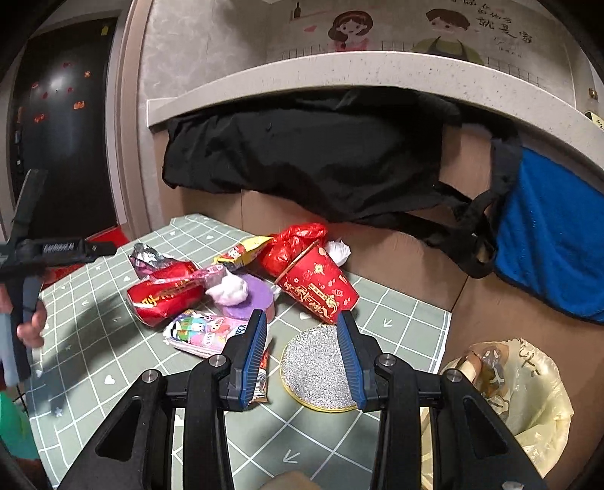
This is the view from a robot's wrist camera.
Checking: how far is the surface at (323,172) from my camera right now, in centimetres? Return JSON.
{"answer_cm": 29.1}
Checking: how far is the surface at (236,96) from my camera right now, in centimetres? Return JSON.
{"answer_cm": 33.9}
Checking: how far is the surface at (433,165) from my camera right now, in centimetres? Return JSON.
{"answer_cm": 23.1}
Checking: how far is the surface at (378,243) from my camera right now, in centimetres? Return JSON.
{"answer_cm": 32.8}
